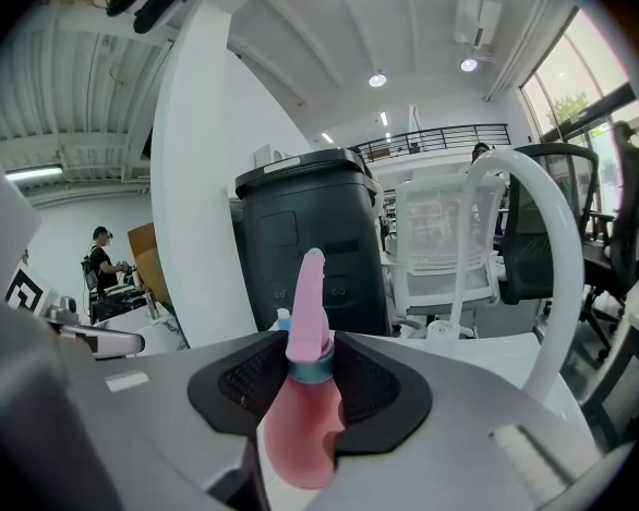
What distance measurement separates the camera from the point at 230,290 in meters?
0.561

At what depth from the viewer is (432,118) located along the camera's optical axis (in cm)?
357.2

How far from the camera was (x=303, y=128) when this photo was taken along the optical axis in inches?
193.10

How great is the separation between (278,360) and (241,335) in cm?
62.3

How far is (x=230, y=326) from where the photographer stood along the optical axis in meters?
0.544

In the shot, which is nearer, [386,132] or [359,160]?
[359,160]

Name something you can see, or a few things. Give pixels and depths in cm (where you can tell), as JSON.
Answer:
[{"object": "pink spray bottle", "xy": [303, 442]}, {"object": "black bin", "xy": [303, 241], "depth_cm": 57.2}]

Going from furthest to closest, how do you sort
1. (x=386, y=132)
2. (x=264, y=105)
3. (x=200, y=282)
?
(x=386, y=132) > (x=264, y=105) > (x=200, y=282)

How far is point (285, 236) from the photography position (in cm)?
58.4

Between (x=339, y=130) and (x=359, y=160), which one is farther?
(x=339, y=130)

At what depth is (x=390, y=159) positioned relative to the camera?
4.581 metres

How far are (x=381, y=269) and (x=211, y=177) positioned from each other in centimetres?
72.4

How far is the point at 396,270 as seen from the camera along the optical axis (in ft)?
2.153

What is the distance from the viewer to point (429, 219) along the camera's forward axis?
532 mm

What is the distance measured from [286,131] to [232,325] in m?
2.962

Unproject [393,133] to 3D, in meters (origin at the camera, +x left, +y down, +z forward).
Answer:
(-2.545, -4.164, 4.596)

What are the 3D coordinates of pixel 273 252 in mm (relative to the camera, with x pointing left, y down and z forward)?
(175, -12, 608)

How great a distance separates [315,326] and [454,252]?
28.87 inches
